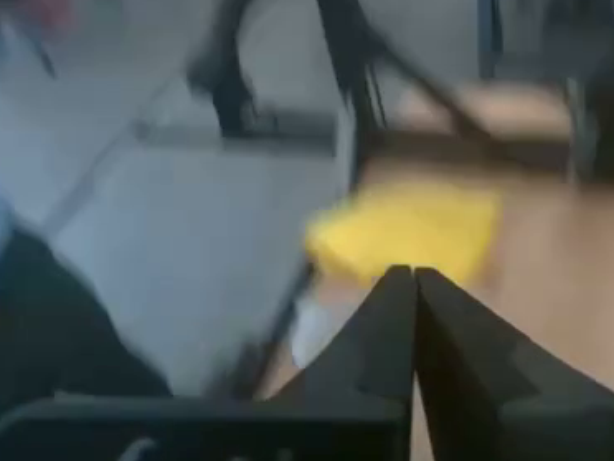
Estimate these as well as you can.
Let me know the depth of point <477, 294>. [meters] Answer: 0.645 meters.
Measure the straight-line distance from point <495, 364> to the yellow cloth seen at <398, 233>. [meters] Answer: 0.657 meters.
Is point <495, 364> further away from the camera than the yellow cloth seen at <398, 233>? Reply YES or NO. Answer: NO.
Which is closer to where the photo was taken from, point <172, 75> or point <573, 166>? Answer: Point <573, 166>.
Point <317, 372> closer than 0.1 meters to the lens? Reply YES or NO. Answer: YES.
